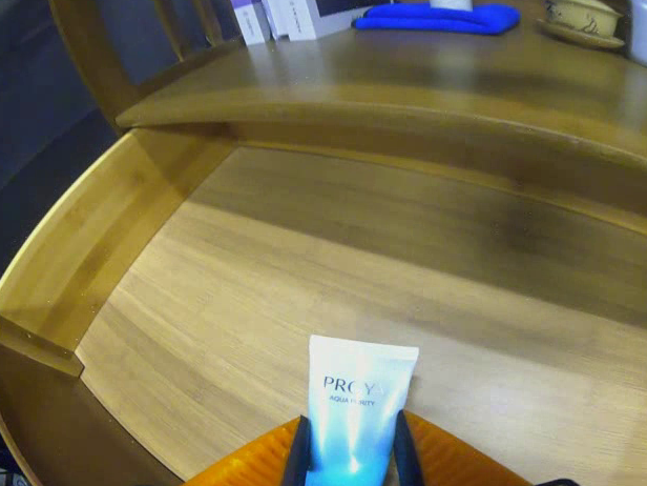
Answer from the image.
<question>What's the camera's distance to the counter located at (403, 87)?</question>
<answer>That's 14.5 cm.</answer>
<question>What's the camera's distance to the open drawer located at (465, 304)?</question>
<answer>That's 19.1 cm.</answer>
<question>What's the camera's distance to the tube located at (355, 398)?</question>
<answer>That's 12.6 cm.</answer>
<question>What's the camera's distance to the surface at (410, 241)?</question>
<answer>That's 23.3 cm.</answer>
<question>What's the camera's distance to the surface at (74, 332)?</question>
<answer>That's 23.6 cm.</answer>
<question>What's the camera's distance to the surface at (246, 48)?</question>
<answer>That's 31.2 cm.</answer>
